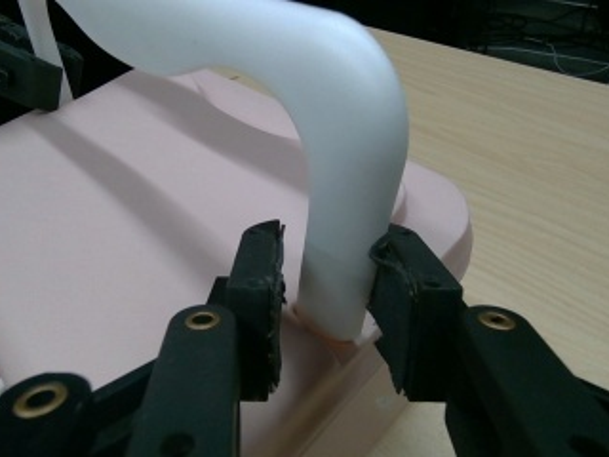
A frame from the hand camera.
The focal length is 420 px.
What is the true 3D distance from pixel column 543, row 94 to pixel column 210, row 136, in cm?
40.5

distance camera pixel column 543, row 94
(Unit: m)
0.447

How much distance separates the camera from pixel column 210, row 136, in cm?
19.3

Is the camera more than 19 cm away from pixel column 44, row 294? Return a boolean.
false

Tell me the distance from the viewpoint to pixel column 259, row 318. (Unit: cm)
7.1

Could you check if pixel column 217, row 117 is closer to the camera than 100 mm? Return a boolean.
false

